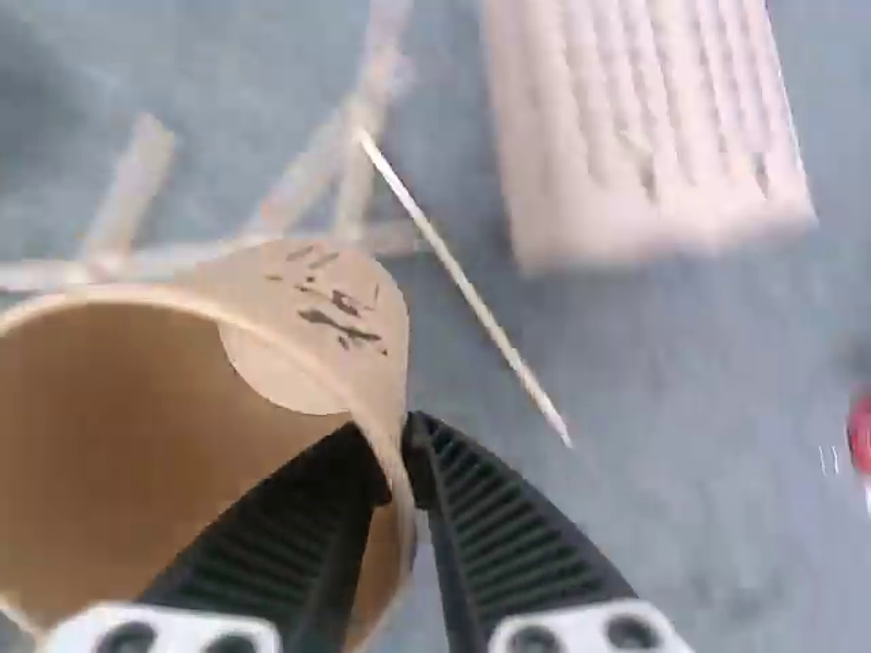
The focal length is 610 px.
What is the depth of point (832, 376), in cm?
38.6
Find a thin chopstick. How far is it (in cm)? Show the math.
Pixel: (463, 291)
Edge pixels: (361, 132), (572, 444)
Size in pixels = sqrt((572 - 361)^2 + (444 - 132)^2) = 377 px
Actual size: about 19.7 cm
Distance = focal length * actual size / size in pixels = 610 * 19.7 / 377 = 31.9 cm
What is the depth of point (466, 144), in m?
0.327
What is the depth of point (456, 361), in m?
0.314
